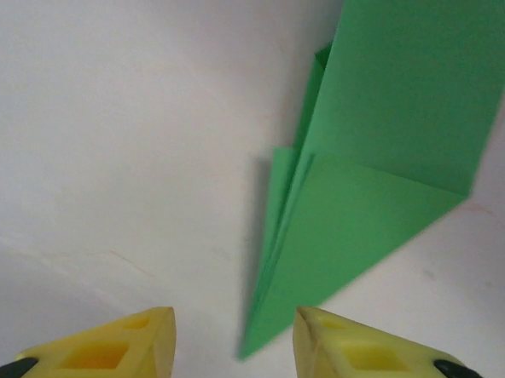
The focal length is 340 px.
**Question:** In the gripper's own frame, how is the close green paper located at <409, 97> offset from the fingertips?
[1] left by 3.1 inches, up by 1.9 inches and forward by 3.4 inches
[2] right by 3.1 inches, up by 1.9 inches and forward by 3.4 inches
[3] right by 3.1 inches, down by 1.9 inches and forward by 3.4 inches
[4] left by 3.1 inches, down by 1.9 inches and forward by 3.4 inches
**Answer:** 2

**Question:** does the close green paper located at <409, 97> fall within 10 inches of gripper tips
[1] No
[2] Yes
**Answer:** 2

